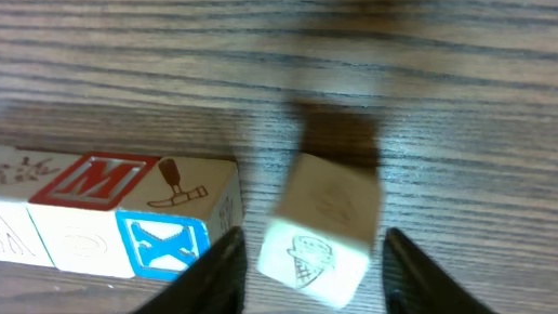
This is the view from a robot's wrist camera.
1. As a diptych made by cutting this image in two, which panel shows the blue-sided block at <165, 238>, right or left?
Left
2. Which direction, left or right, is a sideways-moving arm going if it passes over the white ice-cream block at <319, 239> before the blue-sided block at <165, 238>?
Left
